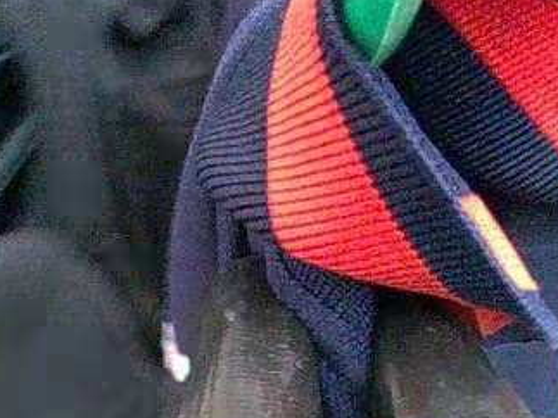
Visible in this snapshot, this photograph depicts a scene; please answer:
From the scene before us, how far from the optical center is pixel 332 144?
0.204ft

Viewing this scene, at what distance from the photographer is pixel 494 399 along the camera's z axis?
6.2cm

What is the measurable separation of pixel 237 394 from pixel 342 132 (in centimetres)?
2.5

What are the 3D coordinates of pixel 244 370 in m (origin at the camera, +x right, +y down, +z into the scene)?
(-0.003, 0.014, 0.062)

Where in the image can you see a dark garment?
[11, 227]

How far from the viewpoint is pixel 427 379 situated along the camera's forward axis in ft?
0.205

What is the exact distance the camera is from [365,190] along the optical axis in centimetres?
6.2

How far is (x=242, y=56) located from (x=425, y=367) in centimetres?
3.6

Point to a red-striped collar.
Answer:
[320,123]

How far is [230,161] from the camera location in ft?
0.240

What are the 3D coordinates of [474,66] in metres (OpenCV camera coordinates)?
(0.020, -0.015, 0.072)

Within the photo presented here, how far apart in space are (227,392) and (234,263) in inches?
0.80

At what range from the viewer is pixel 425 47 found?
0.072 metres

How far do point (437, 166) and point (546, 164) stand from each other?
0.023 metres

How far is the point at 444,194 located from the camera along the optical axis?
5.9 centimetres

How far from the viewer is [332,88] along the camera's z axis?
61 mm
